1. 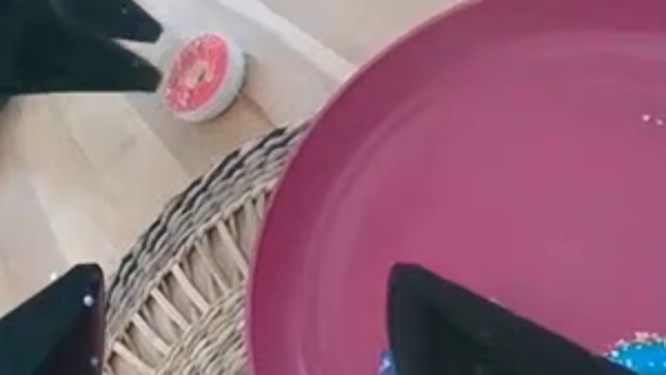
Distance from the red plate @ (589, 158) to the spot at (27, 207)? Straight line: 35.4 centimetres.
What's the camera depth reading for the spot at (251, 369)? Estimated at 26.2 centimetres.
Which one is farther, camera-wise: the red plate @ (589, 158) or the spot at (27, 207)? The spot at (27, 207) is further away.
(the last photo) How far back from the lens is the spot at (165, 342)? Looks like 33.7 centimetres.
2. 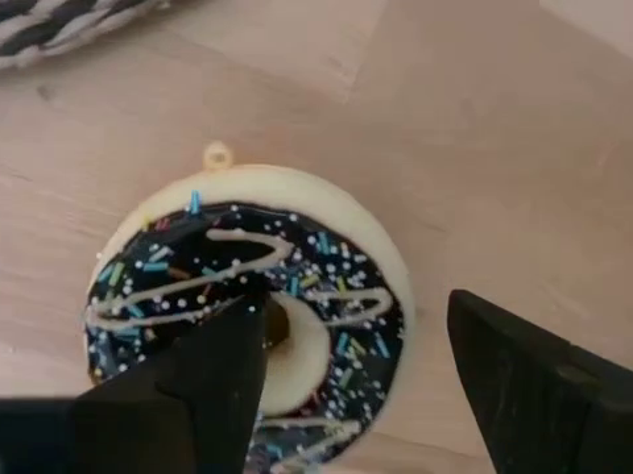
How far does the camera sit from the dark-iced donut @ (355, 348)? Roughly 10.1 centimetres.
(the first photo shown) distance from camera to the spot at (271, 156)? That's 33.8 centimetres.
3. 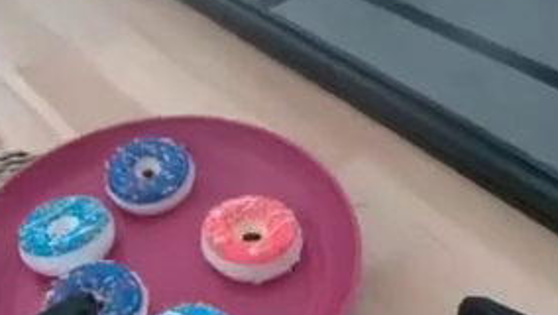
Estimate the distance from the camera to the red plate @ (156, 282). Somewhere near 31.0 centimetres.
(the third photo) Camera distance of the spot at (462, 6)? Maybe 227.0 centimetres.
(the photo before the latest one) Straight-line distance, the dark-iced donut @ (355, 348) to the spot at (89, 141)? Around 8.4 centimetres, point to point.
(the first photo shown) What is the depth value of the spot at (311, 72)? 35.2 centimetres, roughly.
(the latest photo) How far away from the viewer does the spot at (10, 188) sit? Somewhere near 33.7 centimetres.
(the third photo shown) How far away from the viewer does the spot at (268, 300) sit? Looks like 29.6 centimetres.
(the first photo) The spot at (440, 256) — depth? Close to 26.7 centimetres.
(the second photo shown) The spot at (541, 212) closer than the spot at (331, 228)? No
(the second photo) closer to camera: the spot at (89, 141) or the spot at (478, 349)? The spot at (478, 349).
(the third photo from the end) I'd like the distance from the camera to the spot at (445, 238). I'd say 26.8 centimetres.
